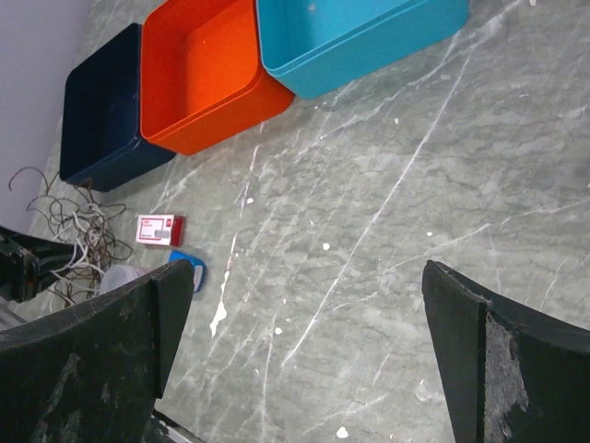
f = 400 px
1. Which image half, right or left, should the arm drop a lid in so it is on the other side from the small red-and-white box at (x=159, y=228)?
Right
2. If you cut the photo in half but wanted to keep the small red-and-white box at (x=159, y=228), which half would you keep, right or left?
Left
